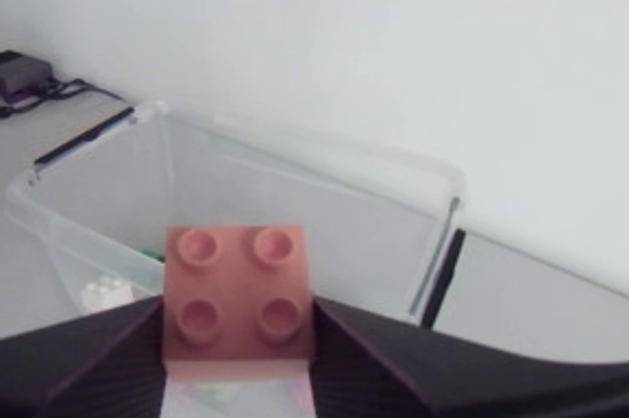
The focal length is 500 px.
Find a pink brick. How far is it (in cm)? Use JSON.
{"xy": [238, 299], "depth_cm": 10.6}
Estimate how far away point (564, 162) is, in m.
0.443
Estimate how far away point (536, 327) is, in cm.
41.0
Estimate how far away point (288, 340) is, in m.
0.101
